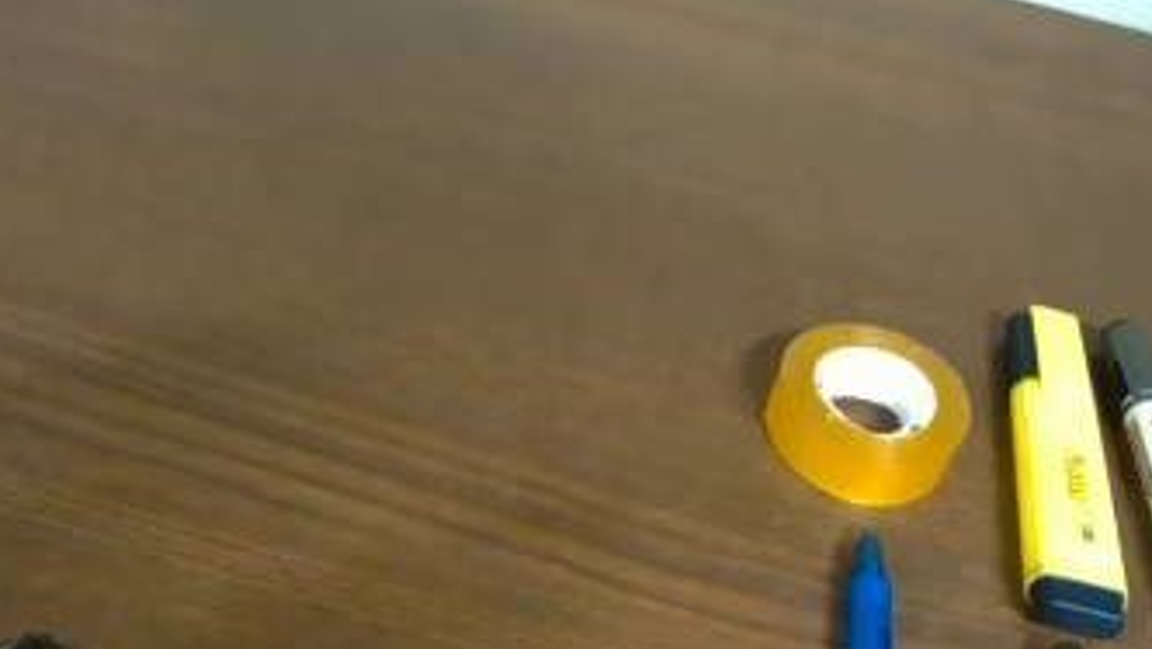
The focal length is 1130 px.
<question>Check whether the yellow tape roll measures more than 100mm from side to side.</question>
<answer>no</answer>
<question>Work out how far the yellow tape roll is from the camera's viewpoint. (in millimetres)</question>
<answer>331mm</answer>
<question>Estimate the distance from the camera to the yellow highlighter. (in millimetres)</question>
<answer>296mm</answer>
